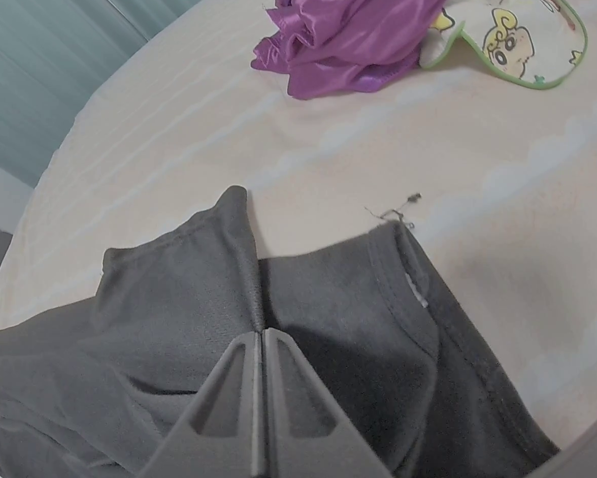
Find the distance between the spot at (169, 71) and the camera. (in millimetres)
Roughly 382 mm from the viewpoint.

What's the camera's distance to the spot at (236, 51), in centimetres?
It's roughly 28.0 cm from the lens.

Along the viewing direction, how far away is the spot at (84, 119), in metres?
Maybe 0.682 m.

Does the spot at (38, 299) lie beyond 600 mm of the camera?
no

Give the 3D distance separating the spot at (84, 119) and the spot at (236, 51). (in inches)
Around 32.0 in.

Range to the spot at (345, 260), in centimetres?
11.5 cm.

